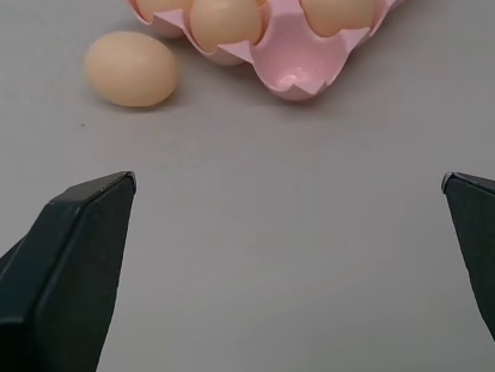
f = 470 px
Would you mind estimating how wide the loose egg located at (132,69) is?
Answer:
46 mm
